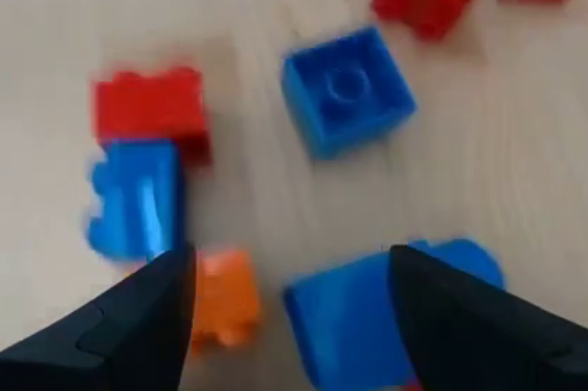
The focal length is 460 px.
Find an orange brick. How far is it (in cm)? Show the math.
Pixel: (222, 293)
Edge pixels: (227, 249), (227, 348)
Size in the image = 348 - 249 = 99 px
Real size ~ 2.6 cm
Depth = focal length * real size / size in the image = 460 * 2.6 / 99 = 12.1 cm
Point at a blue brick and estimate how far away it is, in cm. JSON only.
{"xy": [360, 318], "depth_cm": 11.6}
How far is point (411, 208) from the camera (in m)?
0.154
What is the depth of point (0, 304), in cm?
14.3
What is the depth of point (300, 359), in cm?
14.1
